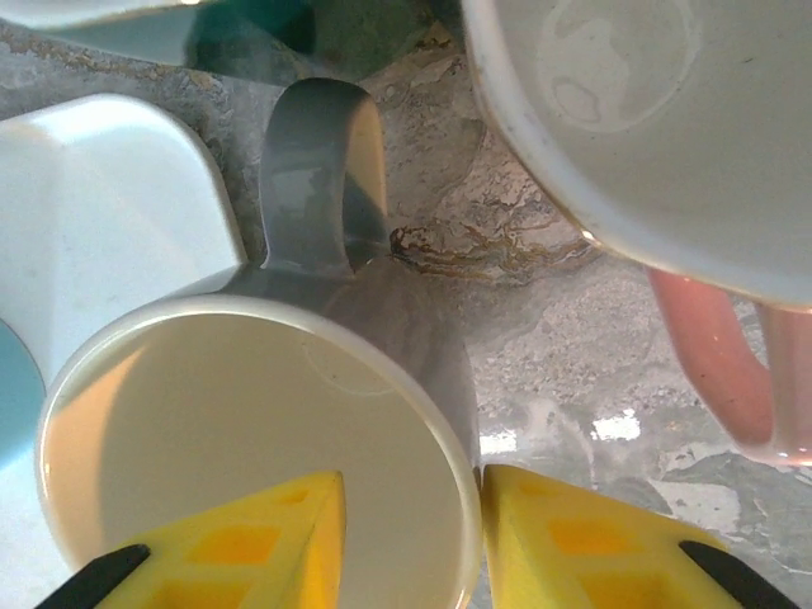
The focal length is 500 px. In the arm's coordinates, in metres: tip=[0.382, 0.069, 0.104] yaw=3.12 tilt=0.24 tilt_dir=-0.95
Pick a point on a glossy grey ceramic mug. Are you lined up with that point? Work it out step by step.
Glossy grey ceramic mug: at (165, 438)
Going straight down, the gripper lands at: (447, 342)
Offset right in the picture ≈ -0.060 m
Offset up in the picture ≈ 0.001 m
Picture right, in the arm's axes = (cos(yaw), sin(yaw)) = (cos(3.12), sin(3.12)) = (-1.000, 0.022)
Picture up, in the arm's axes = (-sin(yaw), cos(yaw)) = (-0.022, -1.000)
Move = offset right · picture right + offset up · picture up = -0.060 · (-1.000, 0.022) + 0.001 · (-0.022, -1.000) = (0.060, -0.002) m
New position = tip + move = (0.382, 0.069) + (0.060, -0.002) = (0.442, 0.067) m
Length of the move = √(0.060² + (-0.002)²) = 0.060 m
Lined up (within 0.02 m)? 0.060 ≥ 0.02, so no
